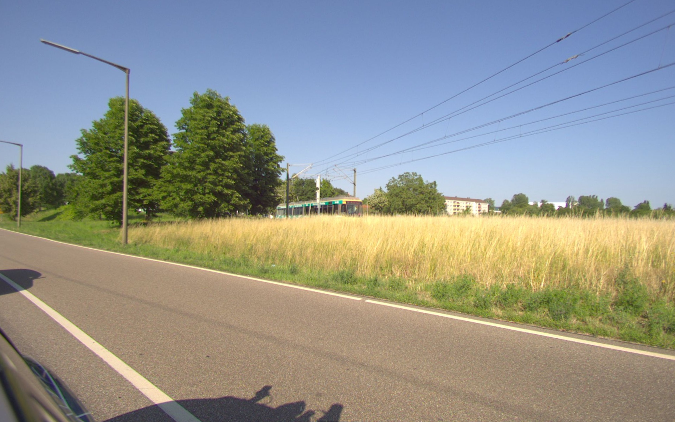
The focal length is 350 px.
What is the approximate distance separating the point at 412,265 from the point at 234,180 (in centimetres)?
2339

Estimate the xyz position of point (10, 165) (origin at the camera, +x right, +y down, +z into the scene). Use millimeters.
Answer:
(-57080, -7624, 62259)

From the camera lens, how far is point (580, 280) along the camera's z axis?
5735mm

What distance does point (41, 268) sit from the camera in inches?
414

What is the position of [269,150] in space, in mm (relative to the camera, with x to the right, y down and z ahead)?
(-6348, -5795, 35402)

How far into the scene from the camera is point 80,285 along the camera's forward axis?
7.86 metres

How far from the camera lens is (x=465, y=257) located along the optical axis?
7487 millimetres

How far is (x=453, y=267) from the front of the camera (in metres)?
7.32

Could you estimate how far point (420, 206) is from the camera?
75216mm

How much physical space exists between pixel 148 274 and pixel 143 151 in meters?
23.9

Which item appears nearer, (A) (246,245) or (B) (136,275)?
(B) (136,275)

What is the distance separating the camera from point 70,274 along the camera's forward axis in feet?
30.8

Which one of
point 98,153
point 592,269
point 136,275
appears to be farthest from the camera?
point 98,153

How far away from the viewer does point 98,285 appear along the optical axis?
776 cm

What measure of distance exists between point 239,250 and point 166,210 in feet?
54.6

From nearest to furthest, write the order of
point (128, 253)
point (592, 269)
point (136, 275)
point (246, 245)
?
point (592, 269) < point (136, 275) < point (246, 245) < point (128, 253)

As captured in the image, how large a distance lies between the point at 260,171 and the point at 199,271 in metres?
25.0

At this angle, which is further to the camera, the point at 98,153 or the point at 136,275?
the point at 98,153

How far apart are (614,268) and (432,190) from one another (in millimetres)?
72851

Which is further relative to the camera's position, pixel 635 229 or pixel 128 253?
pixel 128 253

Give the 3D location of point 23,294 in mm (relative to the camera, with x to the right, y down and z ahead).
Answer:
(-6087, 1613, 6914)

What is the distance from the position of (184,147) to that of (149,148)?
17.0ft

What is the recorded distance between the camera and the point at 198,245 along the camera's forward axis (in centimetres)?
1405
